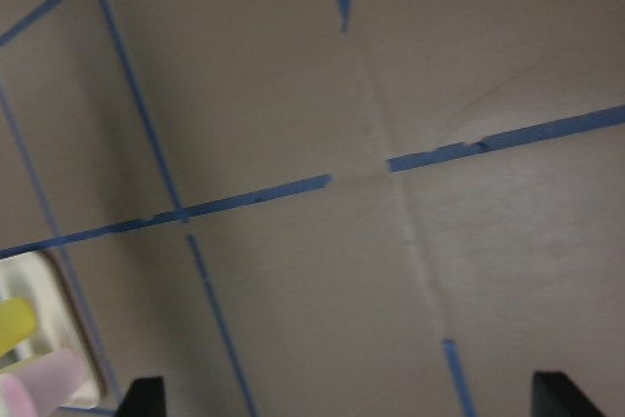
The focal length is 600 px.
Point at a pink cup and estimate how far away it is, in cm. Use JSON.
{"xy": [34, 390], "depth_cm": 71.8}
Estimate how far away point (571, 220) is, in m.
0.363
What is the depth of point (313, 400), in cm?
55.0
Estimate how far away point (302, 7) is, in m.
0.427
